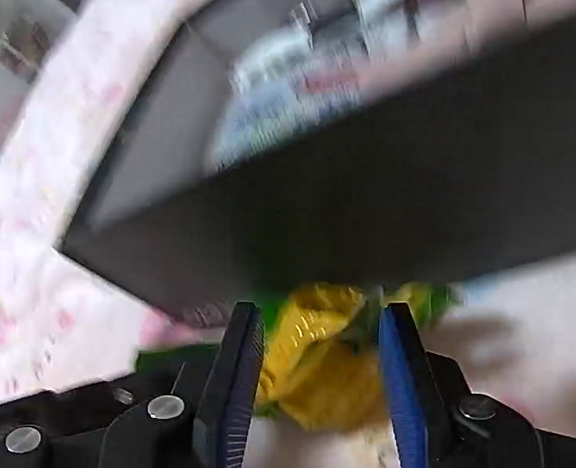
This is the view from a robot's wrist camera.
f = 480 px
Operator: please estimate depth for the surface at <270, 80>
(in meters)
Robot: 0.342 m
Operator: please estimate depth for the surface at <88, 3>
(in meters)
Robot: 1.316 m
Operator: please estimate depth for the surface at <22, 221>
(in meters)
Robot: 0.725 m
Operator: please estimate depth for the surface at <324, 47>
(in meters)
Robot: 0.308 m
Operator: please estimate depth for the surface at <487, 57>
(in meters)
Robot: 0.105 m
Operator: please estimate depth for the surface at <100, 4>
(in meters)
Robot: 1.194 m
